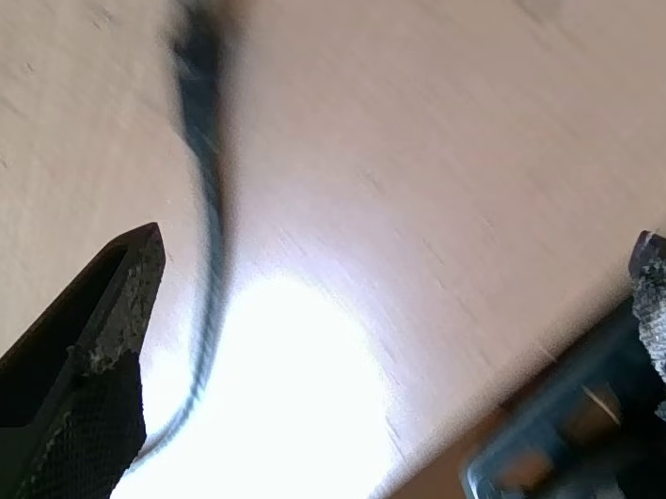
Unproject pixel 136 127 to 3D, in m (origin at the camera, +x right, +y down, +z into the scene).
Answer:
(-0.054, -0.034, 0.172)

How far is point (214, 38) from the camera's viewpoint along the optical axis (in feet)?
0.50

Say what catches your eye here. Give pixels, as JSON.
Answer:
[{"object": "thick black cable", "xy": [201, 116]}]

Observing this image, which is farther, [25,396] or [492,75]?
[492,75]

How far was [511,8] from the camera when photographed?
13.5 cm

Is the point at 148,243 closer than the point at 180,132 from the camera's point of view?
Yes

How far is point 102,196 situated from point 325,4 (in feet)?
0.30

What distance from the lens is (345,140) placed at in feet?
0.53

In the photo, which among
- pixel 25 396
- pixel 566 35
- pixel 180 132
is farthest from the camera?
pixel 180 132

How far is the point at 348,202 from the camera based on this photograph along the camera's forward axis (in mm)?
172

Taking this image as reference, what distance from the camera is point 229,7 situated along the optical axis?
14.7 centimetres

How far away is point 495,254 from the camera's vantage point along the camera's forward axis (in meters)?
0.17

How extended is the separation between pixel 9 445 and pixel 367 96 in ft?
0.37

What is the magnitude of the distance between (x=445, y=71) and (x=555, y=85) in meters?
0.03

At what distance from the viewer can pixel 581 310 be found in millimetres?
180

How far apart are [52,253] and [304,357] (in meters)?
0.09

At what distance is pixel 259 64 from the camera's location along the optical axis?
15.4cm

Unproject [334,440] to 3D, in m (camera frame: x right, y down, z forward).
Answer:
(0.001, 0.075, 0.237)
